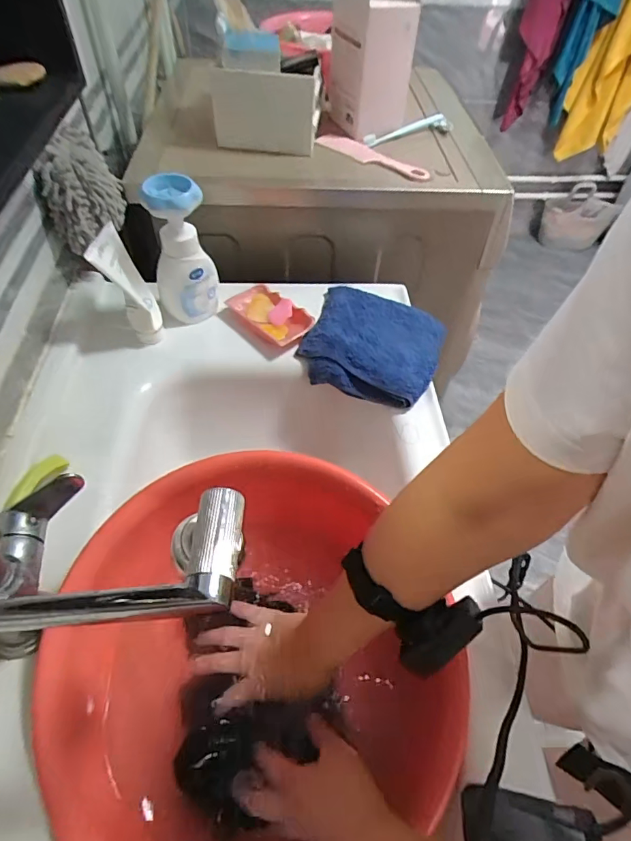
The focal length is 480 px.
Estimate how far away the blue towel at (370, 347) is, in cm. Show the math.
Endpoints: (301, 339), (432, 381)
Physical span ≈ 19.7 cm
Span in the image = √((432 - 301)² + (381 - 339)²) = 138 px
Distance from the camera = focal length × physical span / span in the image = 480 × 19.7 / 138 = 68.5 cm
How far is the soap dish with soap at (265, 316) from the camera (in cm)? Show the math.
Endpoints: (237, 294), (301, 337)
Physical span ≈ 11.5 cm
Span in the image = √((301 - 237)² + (337 - 294)²) = 77 px
Distance from the camera = focal length × physical span / span in the image = 480 × 11.5 / 77 = 71.7 cm
